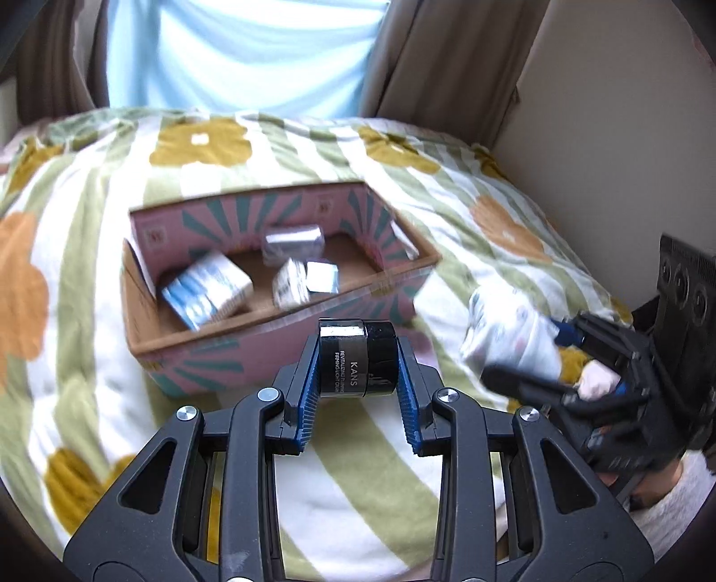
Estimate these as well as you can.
I need the actual distance from point <280, 104> to point <330, 222>, not the on-screen one. Answer in cm. Format: JSON
=> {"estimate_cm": 85.5}
How far would I have to move to get from point <244, 206> to point <581, 160> in a straight line? Answer in cm. Format: JSON
=> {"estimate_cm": 123.3}
Estimate, in the real 3D scene, the distance from point <478, 254> to point <167, 292>. Answer in cm. Format: JSON
=> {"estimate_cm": 53.6}
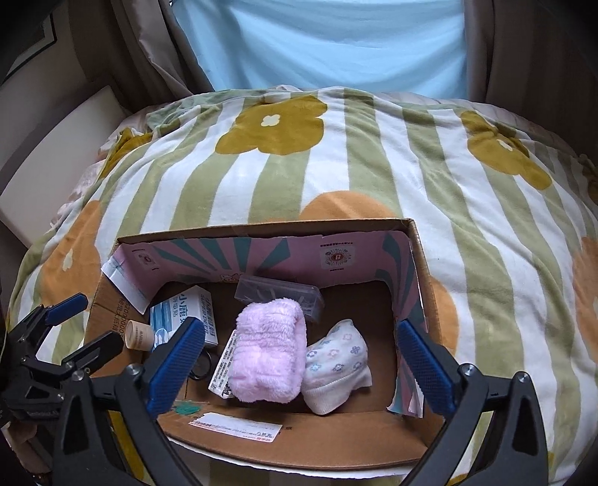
I need the actual distance from point <250, 365> to point <212, 383>, not the on-screen one. Answer in cm. Format: JSON
=> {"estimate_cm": 5.9}
How far would I have to move to get from point <381, 77> to point <300, 421> in a straight line? Answer in cm. Format: JSON
=> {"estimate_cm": 99.9}
Estimate, in the real 3D scene, the distance from point <481, 263> to point <439, 103>. Answer in cm. Format: JSON
=> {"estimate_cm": 56.8}
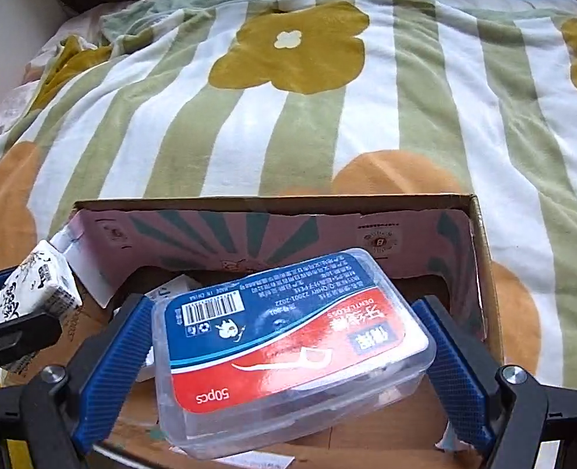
I need the actual distance from point <474, 207> to point <480, 325>, not the on-screen one. Answer in cm. Format: JSON
=> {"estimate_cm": 6.8}
How far would I have to move to get from point <78, 138> to point <15, 210> in a straight line? Answer in cm. Format: JSON
=> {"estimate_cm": 14.0}
Estimate, in the real 3D scene, the distance from point <158, 281> to point <379, 125>. Answer in cm. Format: JSON
=> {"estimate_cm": 27.9}
